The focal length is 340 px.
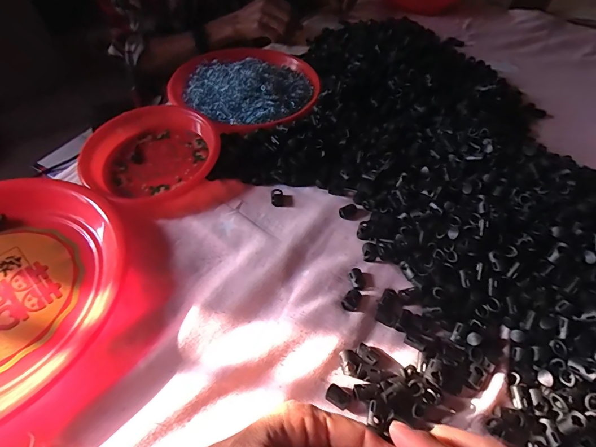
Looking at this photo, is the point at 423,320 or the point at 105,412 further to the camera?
the point at 423,320

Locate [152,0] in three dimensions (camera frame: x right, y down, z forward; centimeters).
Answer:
(-27.2, -41.7, 62.8)

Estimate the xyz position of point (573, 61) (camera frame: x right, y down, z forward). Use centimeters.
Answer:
(52.2, -30.7, 63.7)

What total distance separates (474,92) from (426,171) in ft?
0.599

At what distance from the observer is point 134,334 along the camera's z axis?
294 mm

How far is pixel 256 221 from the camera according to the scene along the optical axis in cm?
37.9

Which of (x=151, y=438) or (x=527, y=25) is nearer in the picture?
(x=151, y=438)

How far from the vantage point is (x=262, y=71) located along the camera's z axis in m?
0.522

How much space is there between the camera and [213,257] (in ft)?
1.147

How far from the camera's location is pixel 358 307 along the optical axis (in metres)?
0.317

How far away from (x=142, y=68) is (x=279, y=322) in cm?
66.6

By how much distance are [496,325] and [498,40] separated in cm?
63.8

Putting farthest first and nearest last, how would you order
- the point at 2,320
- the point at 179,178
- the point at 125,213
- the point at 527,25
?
the point at 527,25 → the point at 179,178 → the point at 125,213 → the point at 2,320

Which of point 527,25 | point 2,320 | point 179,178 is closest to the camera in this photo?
point 2,320

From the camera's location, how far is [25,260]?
33.1cm

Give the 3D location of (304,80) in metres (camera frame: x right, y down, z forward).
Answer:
(0.010, -0.230, 0.540)

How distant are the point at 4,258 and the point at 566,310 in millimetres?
522

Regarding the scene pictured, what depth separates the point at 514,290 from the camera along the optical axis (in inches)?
12.01

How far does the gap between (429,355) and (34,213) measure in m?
0.421

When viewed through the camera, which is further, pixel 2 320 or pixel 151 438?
pixel 2 320

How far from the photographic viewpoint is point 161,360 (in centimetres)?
28.4

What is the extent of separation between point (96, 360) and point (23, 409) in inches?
2.00

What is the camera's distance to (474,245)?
1.057ft
